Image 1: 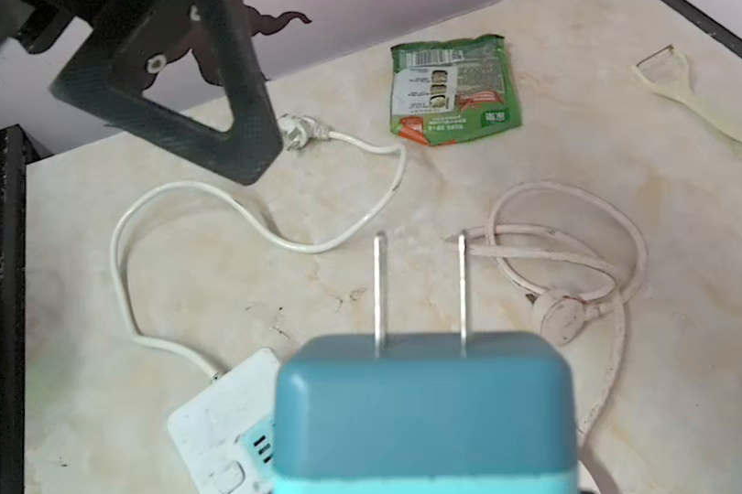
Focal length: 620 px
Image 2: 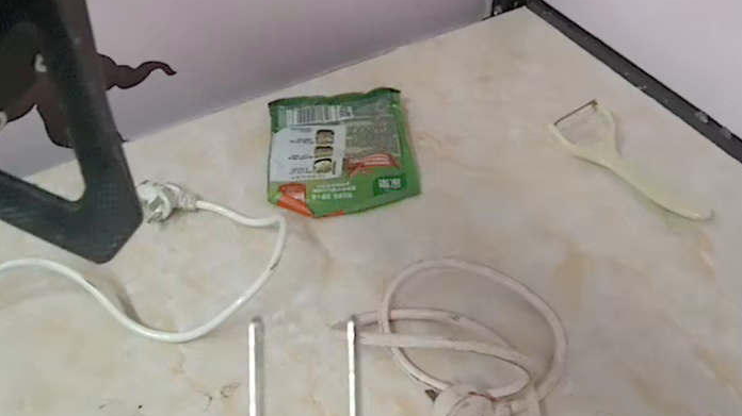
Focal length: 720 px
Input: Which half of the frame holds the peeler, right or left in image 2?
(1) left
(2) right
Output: (2)
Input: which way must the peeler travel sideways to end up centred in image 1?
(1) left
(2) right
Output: (1)
